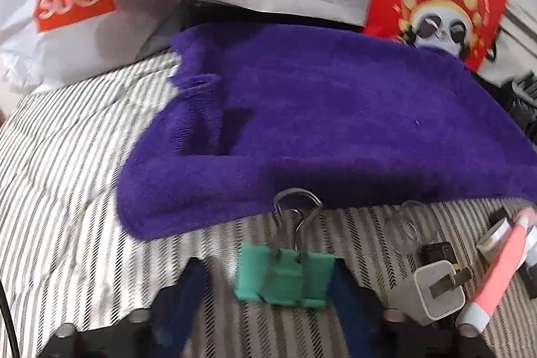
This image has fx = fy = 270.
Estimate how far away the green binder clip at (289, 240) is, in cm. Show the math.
True span ≈ 5.5 cm
Edges: (281, 305), (296, 188)
Apparent span = √((296 - 281)² + (305 - 188)²) = 118 px
Depth = focal length × true span / apparent span = 270 × 5.5 / 118 = 12.6 cm
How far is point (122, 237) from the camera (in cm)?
13.0
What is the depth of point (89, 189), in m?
0.147
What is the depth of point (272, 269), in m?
0.117
